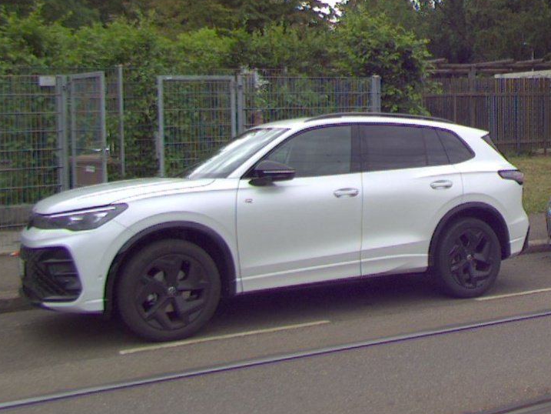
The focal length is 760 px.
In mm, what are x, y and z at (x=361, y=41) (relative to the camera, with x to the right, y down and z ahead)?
(1317, -2458, 11626)

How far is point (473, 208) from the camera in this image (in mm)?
7138

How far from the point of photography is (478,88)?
63.1 ft

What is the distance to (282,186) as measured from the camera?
20.2 ft

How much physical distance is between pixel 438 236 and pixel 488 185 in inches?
27.1

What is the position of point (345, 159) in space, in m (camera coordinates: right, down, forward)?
(0.59, -0.38, 6.43)

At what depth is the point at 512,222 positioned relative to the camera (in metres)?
7.07

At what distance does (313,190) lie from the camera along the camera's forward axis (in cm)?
625

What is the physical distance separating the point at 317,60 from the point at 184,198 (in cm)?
716

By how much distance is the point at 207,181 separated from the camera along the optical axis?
5.98m

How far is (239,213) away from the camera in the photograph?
603 cm

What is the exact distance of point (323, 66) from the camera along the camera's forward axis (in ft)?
41.9

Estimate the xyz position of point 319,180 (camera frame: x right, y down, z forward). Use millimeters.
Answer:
(368, -205, 6261)

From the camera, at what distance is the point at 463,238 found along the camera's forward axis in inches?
270

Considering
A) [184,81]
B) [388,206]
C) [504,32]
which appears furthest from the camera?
[504,32]

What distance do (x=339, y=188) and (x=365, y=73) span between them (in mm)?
5614

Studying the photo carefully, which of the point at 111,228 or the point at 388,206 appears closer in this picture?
the point at 111,228

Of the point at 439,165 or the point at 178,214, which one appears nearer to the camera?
the point at 178,214

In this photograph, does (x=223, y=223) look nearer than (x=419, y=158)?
Yes

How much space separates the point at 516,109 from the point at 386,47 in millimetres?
9431

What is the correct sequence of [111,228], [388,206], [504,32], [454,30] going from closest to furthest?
[111,228]
[388,206]
[504,32]
[454,30]

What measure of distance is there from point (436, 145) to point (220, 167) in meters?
2.08

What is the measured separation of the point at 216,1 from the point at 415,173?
19.3 meters
